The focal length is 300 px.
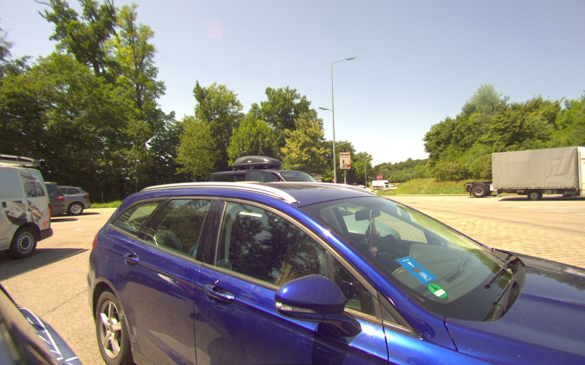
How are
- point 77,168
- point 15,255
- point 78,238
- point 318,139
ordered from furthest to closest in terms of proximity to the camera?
1. point 77,168
2. point 318,139
3. point 78,238
4. point 15,255

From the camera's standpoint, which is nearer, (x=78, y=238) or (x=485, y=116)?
(x=78, y=238)

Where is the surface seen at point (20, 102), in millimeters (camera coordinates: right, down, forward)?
(-18997, -5472, 21612)

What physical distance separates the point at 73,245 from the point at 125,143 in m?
22.6

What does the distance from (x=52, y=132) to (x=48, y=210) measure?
23670mm

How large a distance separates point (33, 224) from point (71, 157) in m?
20.9

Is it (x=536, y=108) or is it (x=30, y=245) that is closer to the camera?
(x=30, y=245)

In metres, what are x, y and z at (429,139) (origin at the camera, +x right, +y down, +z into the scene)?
(22.81, -6.55, 49.14)

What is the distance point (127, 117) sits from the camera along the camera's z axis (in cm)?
3010

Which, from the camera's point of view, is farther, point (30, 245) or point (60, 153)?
point (60, 153)

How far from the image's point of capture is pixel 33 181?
6.73 m

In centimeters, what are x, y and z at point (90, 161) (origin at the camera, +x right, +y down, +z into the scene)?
(-1589, -158, 2447)

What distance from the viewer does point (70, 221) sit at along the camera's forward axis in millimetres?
13639

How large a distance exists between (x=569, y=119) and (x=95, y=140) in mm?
50814

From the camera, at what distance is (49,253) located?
690cm

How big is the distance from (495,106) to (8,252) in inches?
2001

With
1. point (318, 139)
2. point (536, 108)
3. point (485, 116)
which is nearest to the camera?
point (318, 139)

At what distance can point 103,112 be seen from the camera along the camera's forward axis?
30016 mm

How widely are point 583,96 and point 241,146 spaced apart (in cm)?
3984

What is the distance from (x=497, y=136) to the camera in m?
36.8

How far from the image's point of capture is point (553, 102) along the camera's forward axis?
43.2 metres

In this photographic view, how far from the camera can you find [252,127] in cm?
3718

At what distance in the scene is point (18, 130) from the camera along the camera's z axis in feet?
68.7
